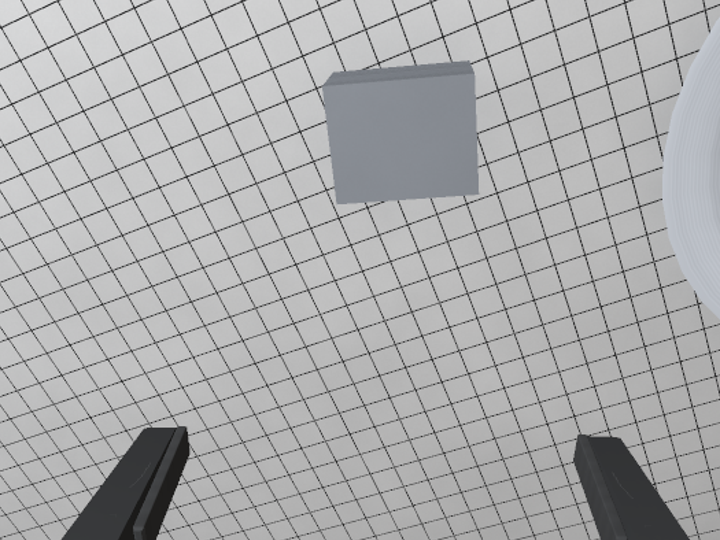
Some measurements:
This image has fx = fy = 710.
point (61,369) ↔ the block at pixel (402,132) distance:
21.9cm
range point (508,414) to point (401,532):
9.7cm
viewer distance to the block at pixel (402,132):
26.3cm
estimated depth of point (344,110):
26.2cm
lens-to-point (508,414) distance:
35.0cm
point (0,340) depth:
35.7cm
